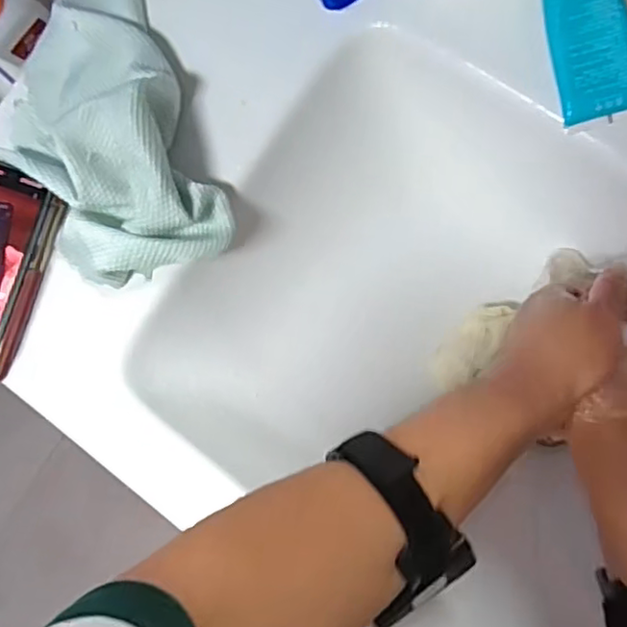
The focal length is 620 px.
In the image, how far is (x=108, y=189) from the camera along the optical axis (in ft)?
1.465

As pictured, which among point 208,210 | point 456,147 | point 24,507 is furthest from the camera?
point 24,507

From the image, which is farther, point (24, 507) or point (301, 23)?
point (24, 507)

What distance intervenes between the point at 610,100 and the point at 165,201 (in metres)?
0.311

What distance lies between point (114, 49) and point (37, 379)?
257 mm

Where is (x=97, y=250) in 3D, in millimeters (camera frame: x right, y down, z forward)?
(-151, -45, 451)

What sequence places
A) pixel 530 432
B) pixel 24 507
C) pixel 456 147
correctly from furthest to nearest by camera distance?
pixel 24 507, pixel 456 147, pixel 530 432

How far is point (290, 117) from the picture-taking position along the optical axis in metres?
0.480

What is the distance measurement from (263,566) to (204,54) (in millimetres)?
380

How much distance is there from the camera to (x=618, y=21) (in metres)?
0.393

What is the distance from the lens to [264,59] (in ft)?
1.576

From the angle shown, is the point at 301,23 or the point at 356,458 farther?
the point at 301,23

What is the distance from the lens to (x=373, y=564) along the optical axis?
0.297 m

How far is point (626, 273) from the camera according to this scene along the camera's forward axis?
40.1 centimetres

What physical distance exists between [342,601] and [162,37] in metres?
0.418

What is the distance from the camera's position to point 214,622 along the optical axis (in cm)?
26.6

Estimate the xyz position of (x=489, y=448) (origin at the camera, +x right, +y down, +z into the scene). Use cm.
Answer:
(9.4, 7.2, 32.4)

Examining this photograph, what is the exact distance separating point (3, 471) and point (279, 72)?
1.243 m

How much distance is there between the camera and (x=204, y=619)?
265 mm

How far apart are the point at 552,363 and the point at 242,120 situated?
11.37 inches

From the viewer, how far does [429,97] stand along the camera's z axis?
19.35 inches

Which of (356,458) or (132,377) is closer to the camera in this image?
(356,458)

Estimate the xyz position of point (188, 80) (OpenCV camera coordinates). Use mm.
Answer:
(-94, -178, 478)
